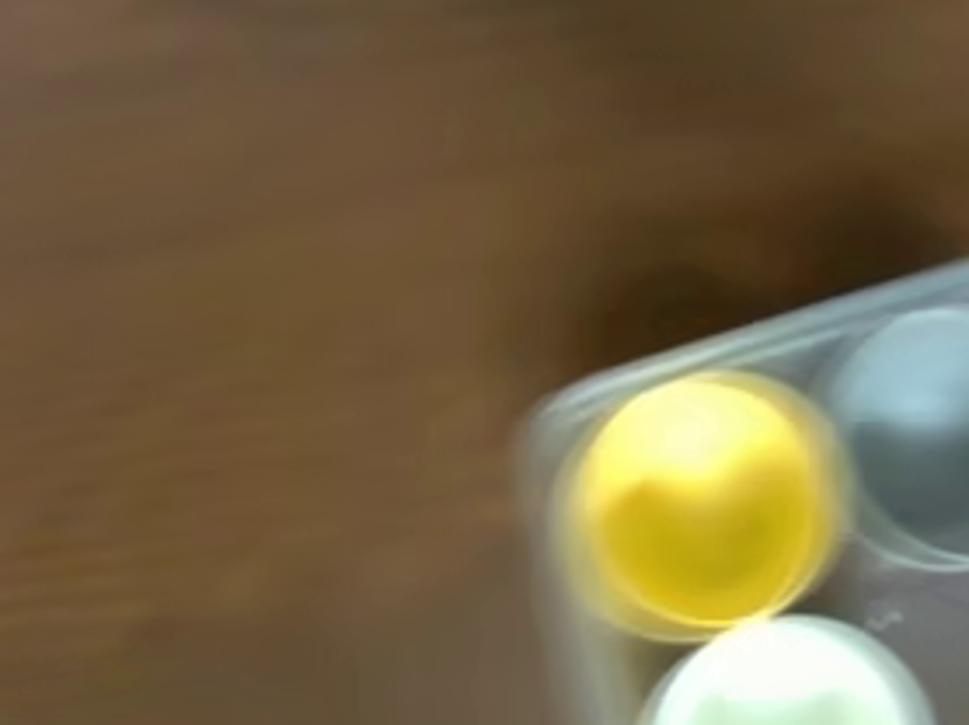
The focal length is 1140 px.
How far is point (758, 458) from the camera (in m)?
0.351
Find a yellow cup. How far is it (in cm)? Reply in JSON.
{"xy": [705, 475], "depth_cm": 35.3}
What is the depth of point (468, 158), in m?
0.446
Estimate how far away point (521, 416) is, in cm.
43.5
